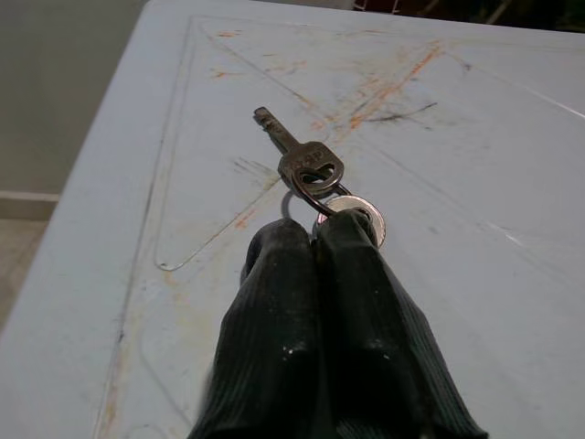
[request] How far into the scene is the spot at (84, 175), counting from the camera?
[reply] approximately 117 mm
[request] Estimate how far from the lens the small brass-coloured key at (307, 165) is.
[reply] approximately 127 mm
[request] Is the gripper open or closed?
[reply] The gripper is closed, with its two fingers together.
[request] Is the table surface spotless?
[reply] No, it has orange stains and dark marks on it.
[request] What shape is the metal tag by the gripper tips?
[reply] The metal tag is round, like a coin.
